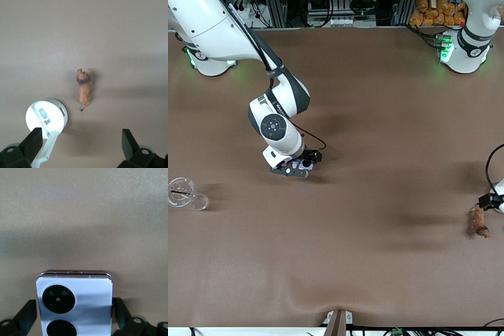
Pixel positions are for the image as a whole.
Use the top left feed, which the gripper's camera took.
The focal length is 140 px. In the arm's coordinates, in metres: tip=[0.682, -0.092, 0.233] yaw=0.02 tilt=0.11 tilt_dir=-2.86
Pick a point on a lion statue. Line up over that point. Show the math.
Lion statue: at (84, 87)
Where the gripper would land: (96, 97)
Error right in the picture ≈ -0.024 m
Error up in the picture ≈ 0.037 m
Picture right, in the arm's axes = (cos(yaw), sin(yaw)) = (cos(0.02), sin(0.02)) = (1.000, 0.020)
Picture up, in the arm's axes = (-sin(yaw), cos(yaw)) = (-0.020, 1.000)
Move = error right × picture right + error up × picture up = -0.024 × (1.000, 0.020) + 0.037 × (-0.020, 1.000) = (-0.025, 0.037) m
New position = tip + move = (0.682, -0.092) + (-0.025, 0.037) = (0.657, -0.055) m
Distance to move = √((-0.025)² + 0.037²) = 0.045 m
Already lined up (within 0.02 m)? 0.045 ≥ 0.02, so no
